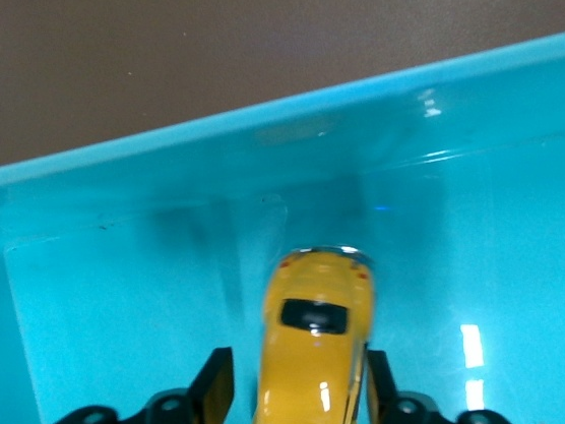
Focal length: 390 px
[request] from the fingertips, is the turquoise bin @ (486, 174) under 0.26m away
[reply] Yes.
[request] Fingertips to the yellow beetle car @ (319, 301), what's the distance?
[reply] Distance is 4.3cm.
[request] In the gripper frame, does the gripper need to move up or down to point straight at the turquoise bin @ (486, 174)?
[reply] It's up in the gripper's frame.
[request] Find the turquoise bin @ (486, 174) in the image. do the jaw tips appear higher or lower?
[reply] The jaw tips are lower in the image.
